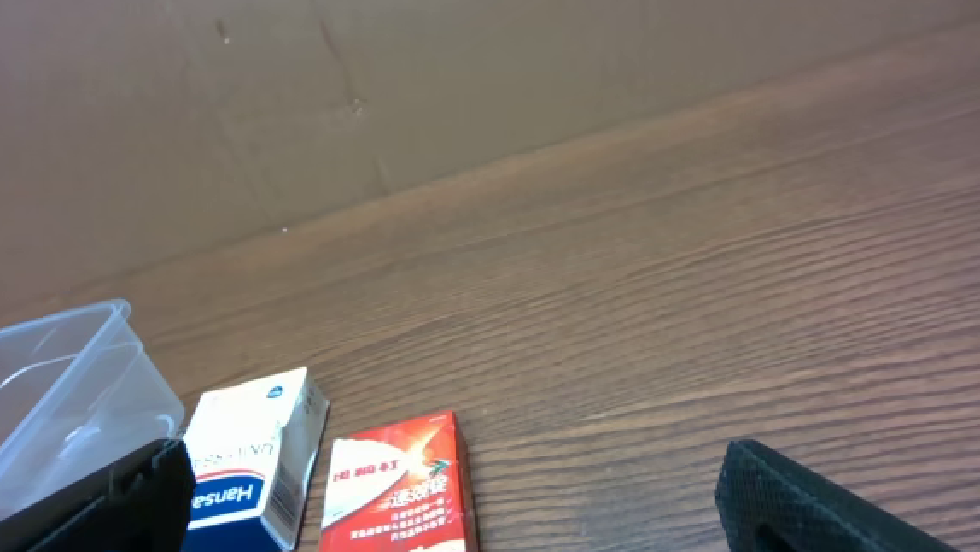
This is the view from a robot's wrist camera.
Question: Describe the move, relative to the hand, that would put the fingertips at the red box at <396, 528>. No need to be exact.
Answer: 2 cm left; 14 cm down; 11 cm forward

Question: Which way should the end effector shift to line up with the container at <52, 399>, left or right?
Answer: left

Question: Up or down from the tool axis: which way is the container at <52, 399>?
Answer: down

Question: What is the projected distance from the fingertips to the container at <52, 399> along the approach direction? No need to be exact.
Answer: about 18 cm

